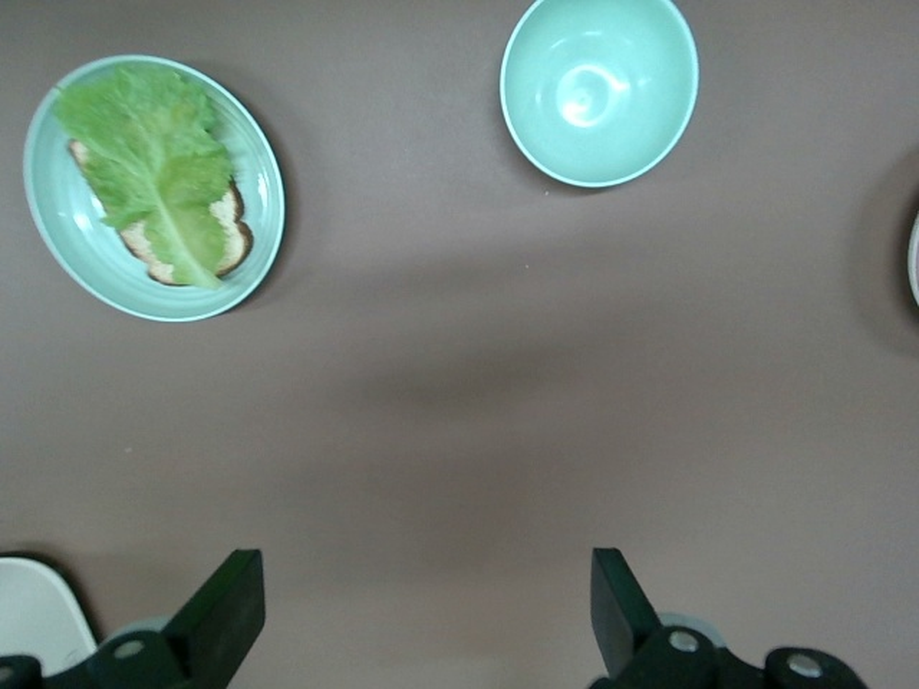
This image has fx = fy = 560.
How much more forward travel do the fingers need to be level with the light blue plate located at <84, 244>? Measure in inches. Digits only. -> 11.8
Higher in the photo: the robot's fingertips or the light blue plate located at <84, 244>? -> the light blue plate located at <84, 244>
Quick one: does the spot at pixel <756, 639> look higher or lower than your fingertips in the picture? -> lower
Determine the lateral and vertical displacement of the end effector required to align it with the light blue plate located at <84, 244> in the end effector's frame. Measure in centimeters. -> left: 30.1 / up: 12.3
